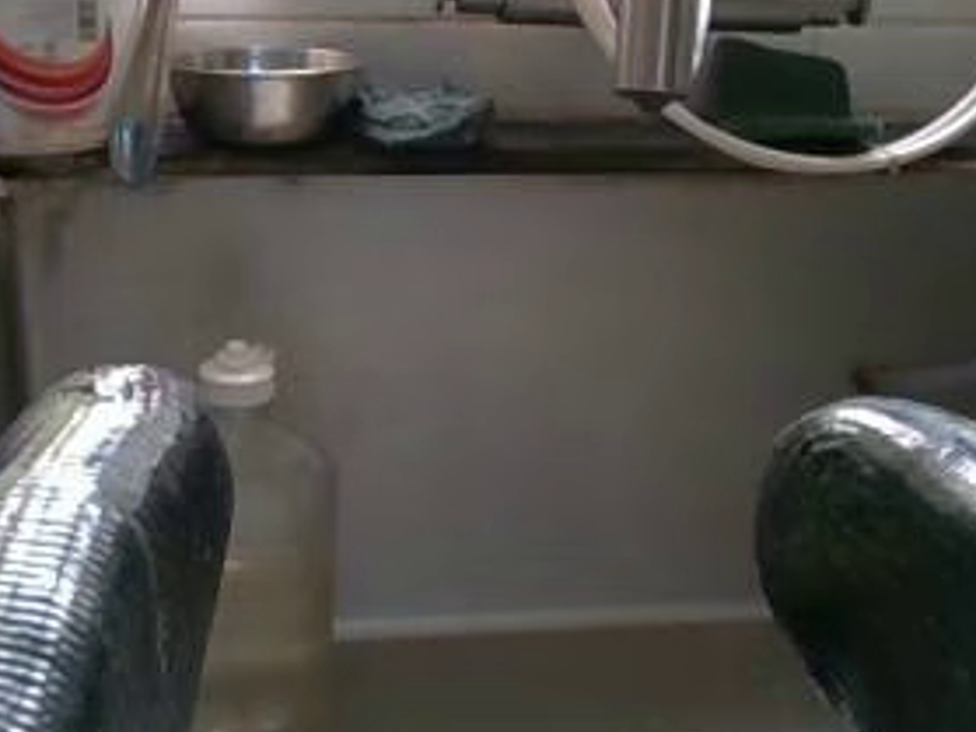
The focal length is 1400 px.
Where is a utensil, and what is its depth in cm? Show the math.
Location: (250, 99)
Edge pixels: (176, 96), (351, 96)
Size in pixels = 351 - 176 = 175 px
True size ≈ 7.4 cm
Distance from the camera = focal length * true size / size in pixels = 1400 * 7.4 / 175 = 59.2 cm
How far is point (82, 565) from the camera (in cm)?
6.8
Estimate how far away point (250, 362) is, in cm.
54.9
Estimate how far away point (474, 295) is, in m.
0.631
